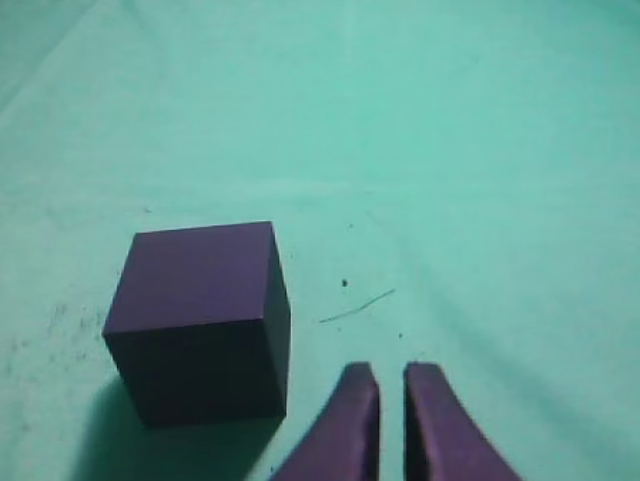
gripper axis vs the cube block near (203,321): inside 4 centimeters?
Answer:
no
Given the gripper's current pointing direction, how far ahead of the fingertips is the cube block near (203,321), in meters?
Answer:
roughly 0.105 meters
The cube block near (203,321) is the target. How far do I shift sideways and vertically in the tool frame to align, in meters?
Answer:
0.060 meters to the left, 0.061 meters down
